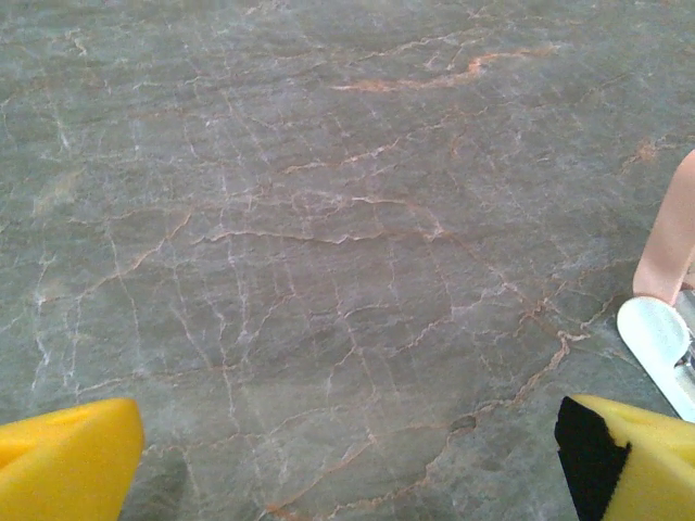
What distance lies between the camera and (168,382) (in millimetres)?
136

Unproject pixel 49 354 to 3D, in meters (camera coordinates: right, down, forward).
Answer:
(-0.093, 0.030, 0.135)

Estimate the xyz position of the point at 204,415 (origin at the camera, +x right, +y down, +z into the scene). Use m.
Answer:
(-0.043, 0.048, 0.133)

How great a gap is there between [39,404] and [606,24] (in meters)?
0.428

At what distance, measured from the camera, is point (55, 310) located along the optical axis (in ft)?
0.467

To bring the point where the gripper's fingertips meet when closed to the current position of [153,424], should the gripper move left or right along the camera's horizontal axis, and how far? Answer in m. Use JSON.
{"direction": "left", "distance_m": 0.058}

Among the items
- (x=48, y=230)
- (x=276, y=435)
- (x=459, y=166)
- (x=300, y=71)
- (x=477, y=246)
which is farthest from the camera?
(x=300, y=71)

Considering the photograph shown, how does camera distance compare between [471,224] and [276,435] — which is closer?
[276,435]

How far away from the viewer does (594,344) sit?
0.559ft

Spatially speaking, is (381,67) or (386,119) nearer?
(386,119)

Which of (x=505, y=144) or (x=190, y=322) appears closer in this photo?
(x=190, y=322)

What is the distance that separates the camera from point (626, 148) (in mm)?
247

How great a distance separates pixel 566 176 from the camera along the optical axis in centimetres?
22.4

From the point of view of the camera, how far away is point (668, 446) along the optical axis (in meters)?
0.068

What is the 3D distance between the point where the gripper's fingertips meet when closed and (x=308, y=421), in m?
0.048

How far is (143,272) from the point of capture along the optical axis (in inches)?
6.10

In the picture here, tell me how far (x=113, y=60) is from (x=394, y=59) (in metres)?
0.155

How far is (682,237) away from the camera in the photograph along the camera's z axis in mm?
145

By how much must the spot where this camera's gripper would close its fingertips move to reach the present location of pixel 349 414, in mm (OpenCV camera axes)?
(1, 15, 47)

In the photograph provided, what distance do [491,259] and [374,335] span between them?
6.6 cm

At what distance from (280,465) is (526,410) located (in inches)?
3.43

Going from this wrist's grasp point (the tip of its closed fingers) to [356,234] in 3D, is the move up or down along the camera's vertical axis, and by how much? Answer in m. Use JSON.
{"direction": "up", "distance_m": 0.046}

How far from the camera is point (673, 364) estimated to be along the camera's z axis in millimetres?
157

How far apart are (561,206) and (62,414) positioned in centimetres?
21.6

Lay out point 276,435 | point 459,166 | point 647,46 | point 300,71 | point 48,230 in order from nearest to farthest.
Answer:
point 276,435, point 48,230, point 459,166, point 300,71, point 647,46

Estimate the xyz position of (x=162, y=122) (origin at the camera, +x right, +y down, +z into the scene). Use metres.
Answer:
(-0.084, -0.065, 0.197)

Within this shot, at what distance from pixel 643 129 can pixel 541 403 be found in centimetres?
20.4
